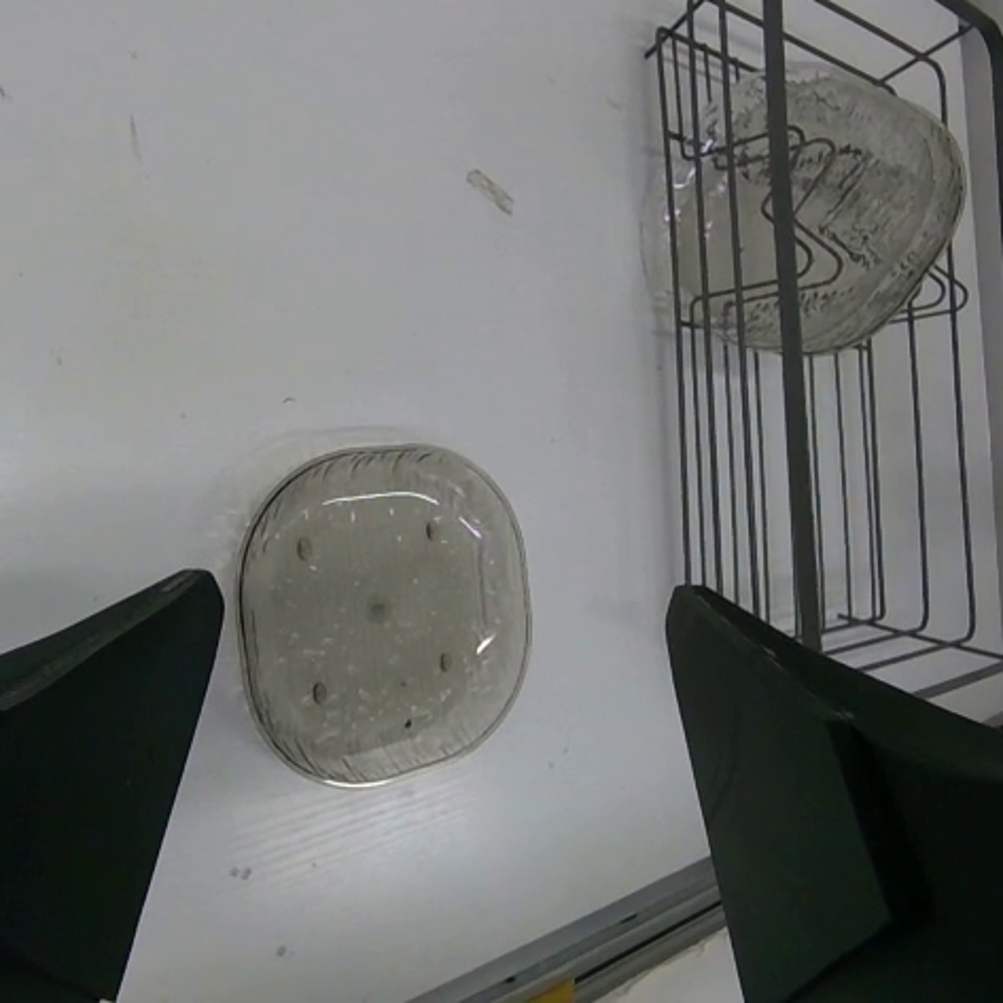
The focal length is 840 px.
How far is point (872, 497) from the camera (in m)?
0.611
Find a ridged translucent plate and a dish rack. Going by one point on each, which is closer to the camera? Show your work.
Ridged translucent plate: at (384, 588), depth ≈ 37.7 cm
Dish rack: at (851, 473), depth ≈ 59.6 cm
Comparison: 37.7 < 59.6
Closer: ridged translucent plate
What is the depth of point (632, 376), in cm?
47.6
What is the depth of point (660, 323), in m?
0.491
